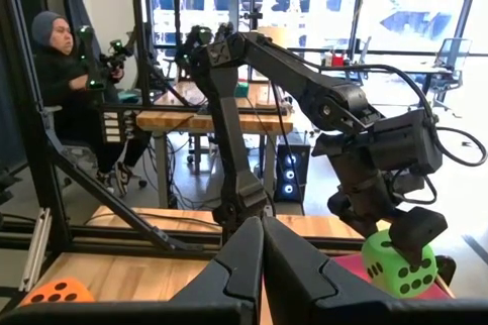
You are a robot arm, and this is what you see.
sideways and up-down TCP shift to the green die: Right by 209 millimetres / down by 220 millimetres
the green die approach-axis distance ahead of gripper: 258 millimetres
